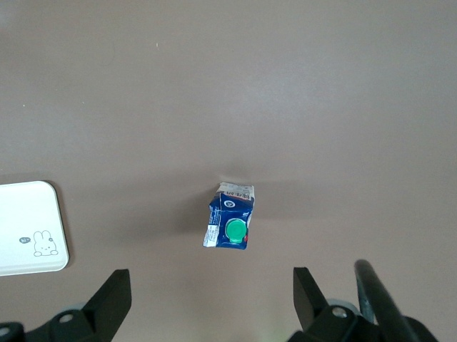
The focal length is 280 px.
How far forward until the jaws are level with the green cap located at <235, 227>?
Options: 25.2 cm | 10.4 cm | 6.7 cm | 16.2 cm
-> 25.2 cm
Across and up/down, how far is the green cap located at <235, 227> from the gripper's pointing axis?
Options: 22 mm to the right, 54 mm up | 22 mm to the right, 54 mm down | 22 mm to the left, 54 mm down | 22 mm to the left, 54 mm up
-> 22 mm to the right, 54 mm down
